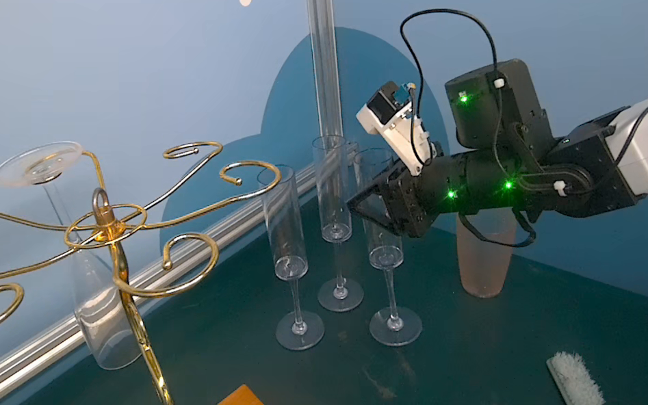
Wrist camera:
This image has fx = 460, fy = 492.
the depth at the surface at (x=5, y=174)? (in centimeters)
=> 35.9 cm.
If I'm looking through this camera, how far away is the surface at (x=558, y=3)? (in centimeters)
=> 61.1 cm.
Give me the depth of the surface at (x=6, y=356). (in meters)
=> 0.583 m.
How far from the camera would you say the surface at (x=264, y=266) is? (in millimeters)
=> 762 mm.
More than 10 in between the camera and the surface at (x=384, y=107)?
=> Yes.
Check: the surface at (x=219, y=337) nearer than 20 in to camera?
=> No.
